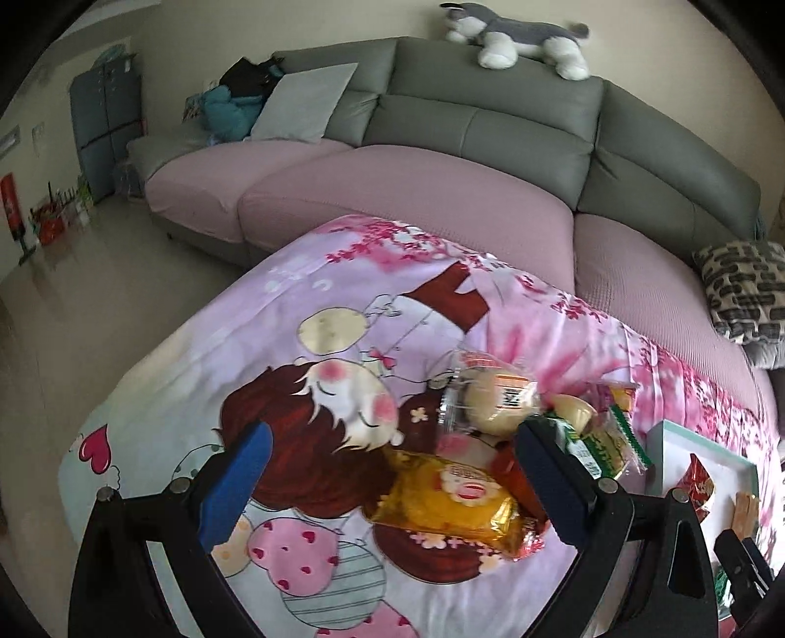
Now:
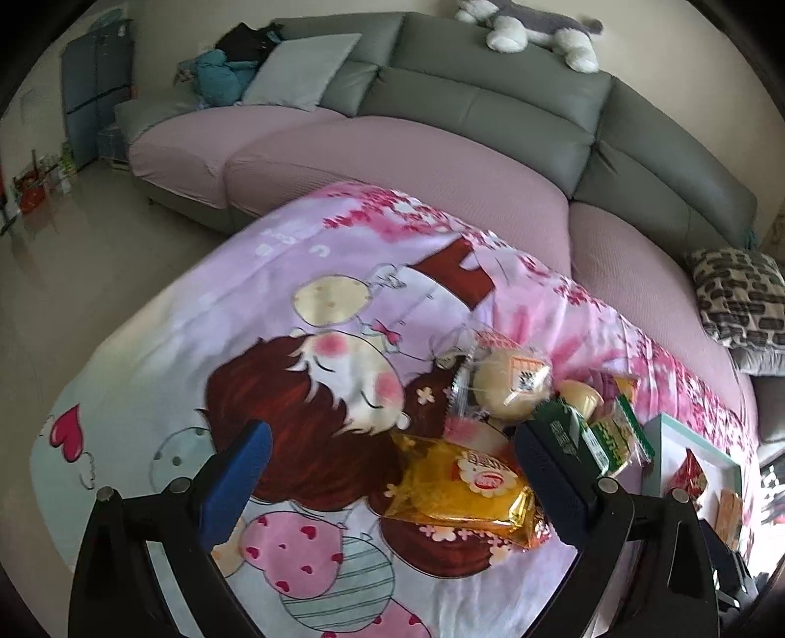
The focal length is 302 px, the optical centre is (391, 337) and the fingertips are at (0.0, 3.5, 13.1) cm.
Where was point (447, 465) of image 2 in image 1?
[432, 477]
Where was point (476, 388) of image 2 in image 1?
[465, 406]
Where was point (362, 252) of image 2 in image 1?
[361, 284]
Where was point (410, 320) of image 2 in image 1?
[405, 345]
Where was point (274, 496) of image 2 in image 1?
[278, 504]
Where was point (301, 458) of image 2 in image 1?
[304, 471]
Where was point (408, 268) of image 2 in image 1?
[404, 297]
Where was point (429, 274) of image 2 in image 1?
[423, 301]
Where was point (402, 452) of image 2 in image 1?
[393, 466]
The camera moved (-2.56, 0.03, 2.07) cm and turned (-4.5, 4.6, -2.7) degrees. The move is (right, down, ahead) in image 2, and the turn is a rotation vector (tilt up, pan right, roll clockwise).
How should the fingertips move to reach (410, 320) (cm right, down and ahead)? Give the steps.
In image 1: (405, 345)
Lens distortion: small
Without the rotation = (405, 345) rotated by (4.5, -4.6, 2.7) degrees = (381, 321)
Disparity in x = 381 − 410 = -29 px
Pixels from centre = 381 − 391 = -10 px
Depth = (focal length × move right − pixels from centre × move ahead) ÷ disparity = (302 × (-2.56) − (-10) × 2.07) ÷ (-29) = (-773.12 − (-20.7)) ÷ (-29) = -752.42 ÷ (-29) = 25.9 cm
Right of the camera = (x − centre x) × depth ÷ focal length = (410 − 391) × 25.9 ÷ 302 = 1.6 cm
Down from the camera = (y − centre y) × depth ÷ focal length = (320 − 337) × 25.9 ÷ 302 = -1.5 cm
From the fingertips = (right, down, depth) − fingertips = (1.6, -1.5, 25.9) − (0.0, 3.5, 13.1) = (1.6, -5.0, 12.8) cm
Between the fingers? no
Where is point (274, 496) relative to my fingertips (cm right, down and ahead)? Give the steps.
In image 1: (278, 504)
Lens distortion: too large to triangulate
Depth by eye ≈ 15.9 cm
Right of the camera ≈ -7.3 cm
Down from the camera ≈ 9.9 cm
From the fingertips = (right, down, depth) − fingertips = (-7.3, 9.9, 15.9) − (0.0, 3.5, 13.1) = (-7.3, 6.4, 2.8) cm
Between the fingers? no
